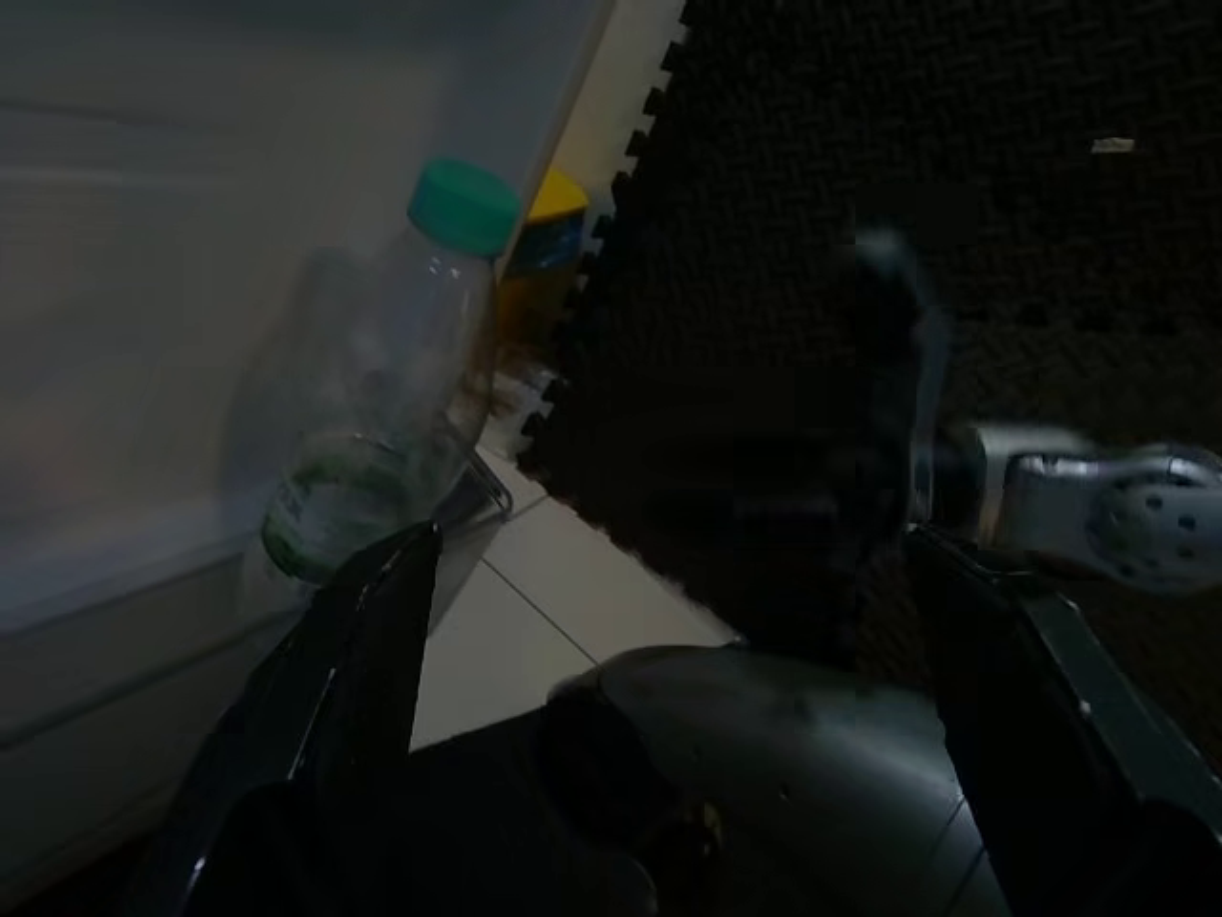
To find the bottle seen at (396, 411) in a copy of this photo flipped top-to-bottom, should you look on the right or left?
left
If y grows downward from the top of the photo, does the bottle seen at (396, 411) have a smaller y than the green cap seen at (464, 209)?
no
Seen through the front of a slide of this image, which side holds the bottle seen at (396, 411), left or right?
left
